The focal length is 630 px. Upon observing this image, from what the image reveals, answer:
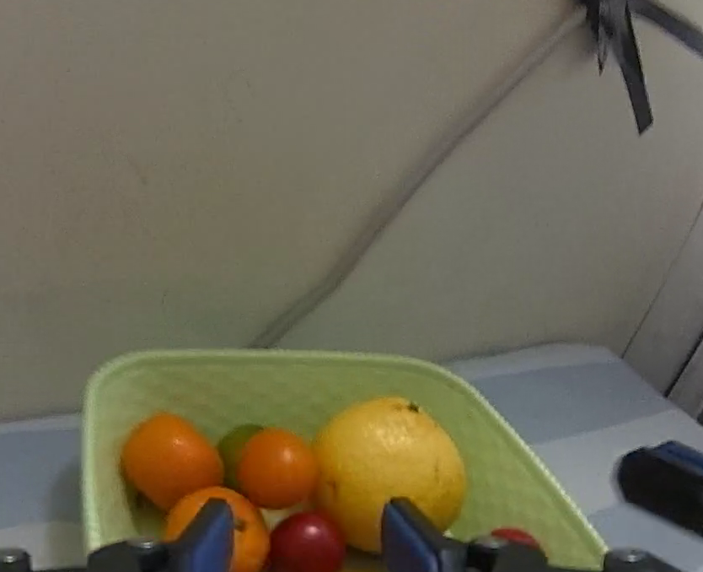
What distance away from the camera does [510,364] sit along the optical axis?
44.8 cm

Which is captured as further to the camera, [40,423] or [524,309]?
[524,309]

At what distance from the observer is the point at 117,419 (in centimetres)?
23.3

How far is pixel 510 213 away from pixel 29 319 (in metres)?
0.285

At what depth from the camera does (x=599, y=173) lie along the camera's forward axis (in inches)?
16.53

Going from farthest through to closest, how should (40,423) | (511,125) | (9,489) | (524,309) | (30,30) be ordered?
(524,309) > (511,125) > (40,423) > (9,489) > (30,30)

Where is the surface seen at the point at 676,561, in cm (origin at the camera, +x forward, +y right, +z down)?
(29.5, 18.7, 14.8)

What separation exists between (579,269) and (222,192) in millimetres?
303

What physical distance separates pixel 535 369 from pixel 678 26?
27.8 centimetres

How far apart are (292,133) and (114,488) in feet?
0.560

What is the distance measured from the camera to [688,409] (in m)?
0.588

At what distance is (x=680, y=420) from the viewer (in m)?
0.453

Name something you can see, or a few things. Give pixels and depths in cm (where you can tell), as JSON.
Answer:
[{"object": "big yellow citrus", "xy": [391, 472], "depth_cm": 22.8}, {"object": "light green basket", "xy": [507, 441], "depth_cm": 26.7}, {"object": "green fruit", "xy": [236, 441], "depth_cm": 25.6}, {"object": "white cable", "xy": [430, 167]}]

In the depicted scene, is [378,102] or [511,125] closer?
[378,102]

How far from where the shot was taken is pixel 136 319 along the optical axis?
28.7 cm

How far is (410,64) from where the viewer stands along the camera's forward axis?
294 mm

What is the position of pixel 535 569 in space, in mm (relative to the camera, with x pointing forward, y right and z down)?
(91, 30, 45)

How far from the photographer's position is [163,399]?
0.257m
